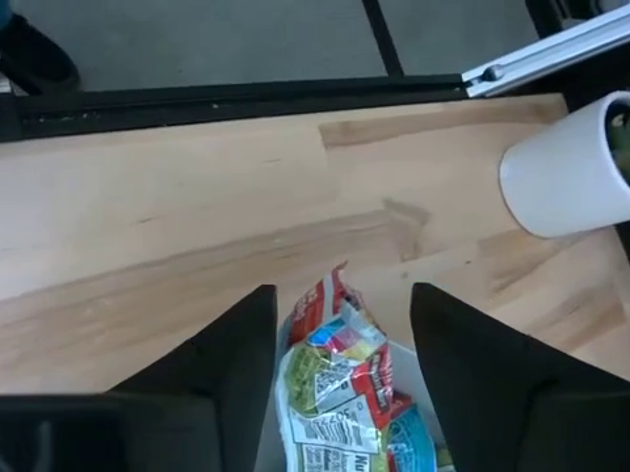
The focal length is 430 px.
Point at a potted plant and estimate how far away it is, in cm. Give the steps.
Pixel: (593, 175)
Edges: (603, 98), (627, 219)
Span in the image = sqrt((627 - 603)^2 + (219 - 98)^2) = 123 px
Actual span: about 7.1 cm
Distance = focal length * actual span / span in the image = 430 * 7.1 / 123 = 24.8 cm
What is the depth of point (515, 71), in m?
0.296
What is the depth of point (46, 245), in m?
0.175
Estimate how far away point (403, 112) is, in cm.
27.5
